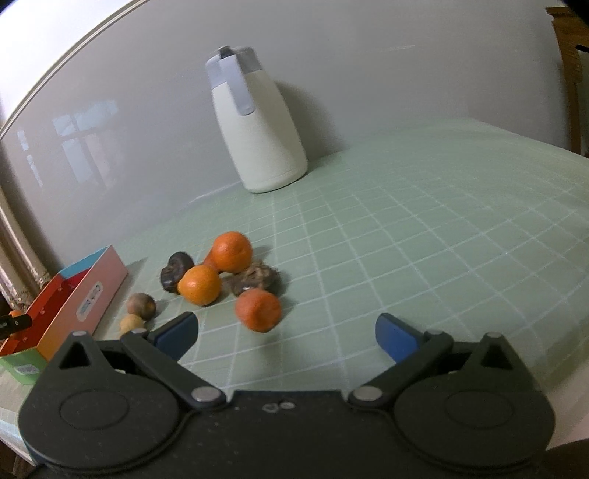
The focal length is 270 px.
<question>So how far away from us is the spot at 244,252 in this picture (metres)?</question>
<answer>0.275 m, roughly.</answer>
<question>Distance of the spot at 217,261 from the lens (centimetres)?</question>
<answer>27.3 cm or so.</answer>
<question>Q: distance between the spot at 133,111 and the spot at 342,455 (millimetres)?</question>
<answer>Just about 692 mm.</answer>
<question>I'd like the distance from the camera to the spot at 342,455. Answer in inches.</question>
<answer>It's roughly 1.5 in from the lens.</answer>
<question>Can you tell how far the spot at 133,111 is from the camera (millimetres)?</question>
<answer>500 mm, roughly.</answer>
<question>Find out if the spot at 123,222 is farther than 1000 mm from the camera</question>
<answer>Nope</answer>
